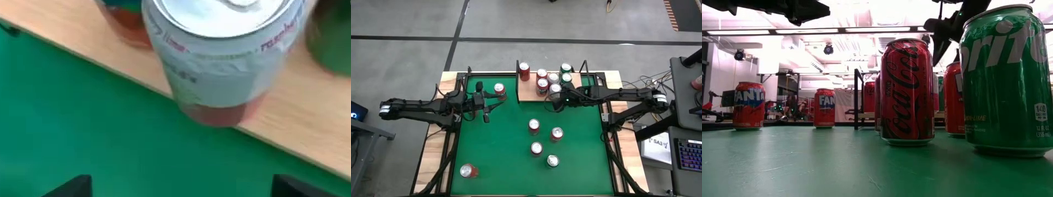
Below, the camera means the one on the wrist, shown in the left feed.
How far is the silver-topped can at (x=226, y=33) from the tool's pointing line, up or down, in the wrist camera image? up by 5.0 centimeters
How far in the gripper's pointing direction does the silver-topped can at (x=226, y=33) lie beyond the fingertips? 2.1 centimeters
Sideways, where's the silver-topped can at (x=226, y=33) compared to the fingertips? right by 1.2 centimeters
